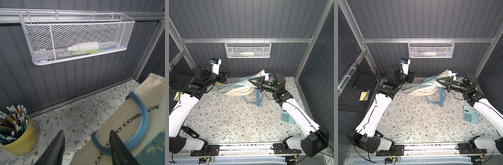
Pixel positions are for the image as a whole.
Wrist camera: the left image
Operator: How much should the hand move up or down, in its own frame, to line up with the yellow pencil cup at (20, 137)?
Robot: A correction of 212 millimetres down.
Operator: am i left of the yellow pencil cup at (20, 137)
Robot: No.
Operator: How far should the end effector advance along its axis to be level with the yellow pencil cup at (20, 137)?
Robot: Roughly 140 millimetres ahead of the tips.
